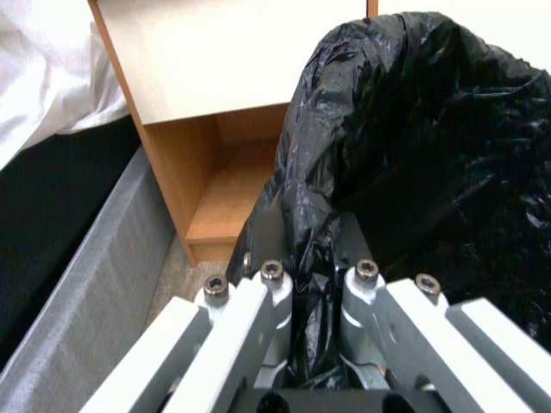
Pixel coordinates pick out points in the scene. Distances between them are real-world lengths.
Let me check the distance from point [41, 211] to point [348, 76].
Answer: Roughly 44.7cm.
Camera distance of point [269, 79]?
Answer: Roughly 40.4cm.
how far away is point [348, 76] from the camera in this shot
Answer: Roughly 13.9cm.
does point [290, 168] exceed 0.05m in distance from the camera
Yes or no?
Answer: Yes.
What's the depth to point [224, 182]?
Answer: Roughly 69.8cm.
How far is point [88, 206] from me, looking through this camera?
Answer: Roughly 48.2cm.
